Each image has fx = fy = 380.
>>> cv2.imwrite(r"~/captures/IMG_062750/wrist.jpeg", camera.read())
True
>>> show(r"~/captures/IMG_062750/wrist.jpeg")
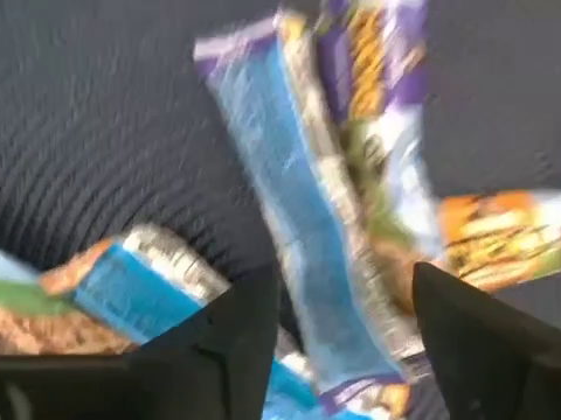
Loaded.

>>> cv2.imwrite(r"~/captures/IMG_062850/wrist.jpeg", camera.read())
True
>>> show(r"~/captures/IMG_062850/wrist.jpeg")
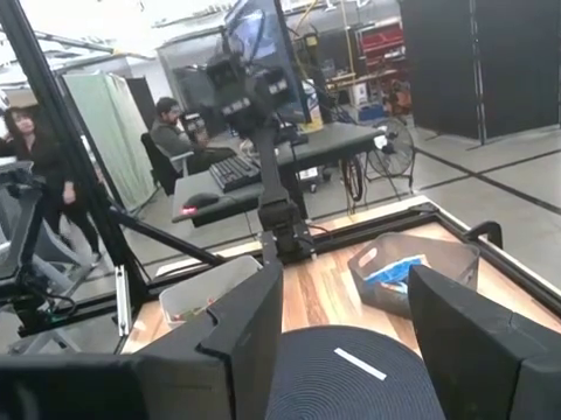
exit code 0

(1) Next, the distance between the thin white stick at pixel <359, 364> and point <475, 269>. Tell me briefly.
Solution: ~24.1 centimeters
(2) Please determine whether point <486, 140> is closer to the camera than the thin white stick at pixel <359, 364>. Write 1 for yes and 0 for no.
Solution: 0
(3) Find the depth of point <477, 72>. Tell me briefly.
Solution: 389.5 centimeters.
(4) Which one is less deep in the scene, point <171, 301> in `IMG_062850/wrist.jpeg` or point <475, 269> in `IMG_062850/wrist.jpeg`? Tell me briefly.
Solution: Point <475, 269> in `IMG_062850/wrist.jpeg` is the nearer one.
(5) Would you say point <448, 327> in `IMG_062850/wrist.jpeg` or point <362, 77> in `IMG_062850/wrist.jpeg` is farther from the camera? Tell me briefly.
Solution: Point <362, 77> in `IMG_062850/wrist.jpeg`, by depth.
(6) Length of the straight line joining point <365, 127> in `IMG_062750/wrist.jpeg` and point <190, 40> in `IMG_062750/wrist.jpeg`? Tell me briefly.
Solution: About 7.2 centimeters, straight-line.
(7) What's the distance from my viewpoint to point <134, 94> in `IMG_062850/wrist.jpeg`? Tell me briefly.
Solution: Estimated at 497.6 centimeters.
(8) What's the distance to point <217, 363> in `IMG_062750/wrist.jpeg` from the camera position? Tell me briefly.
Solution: 5.8 centimeters from the camera.
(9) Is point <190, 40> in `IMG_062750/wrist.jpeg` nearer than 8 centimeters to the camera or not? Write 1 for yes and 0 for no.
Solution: 0
